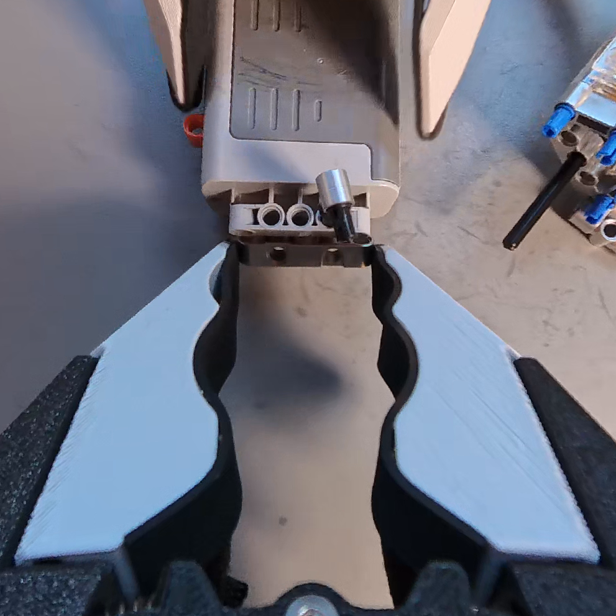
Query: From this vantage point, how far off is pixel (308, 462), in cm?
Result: The camera is 15.7 centimeters from pixel (308, 462).
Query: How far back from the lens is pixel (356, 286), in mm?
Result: It's 164 millimeters away.
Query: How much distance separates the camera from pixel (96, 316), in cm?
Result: I'd say 16.1 centimeters.
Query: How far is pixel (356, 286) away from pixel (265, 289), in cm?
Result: My estimate is 3.0 centimeters.
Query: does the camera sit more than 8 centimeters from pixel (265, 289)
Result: yes
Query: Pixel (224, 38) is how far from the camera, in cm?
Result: I'd estimate 13.8 centimeters.
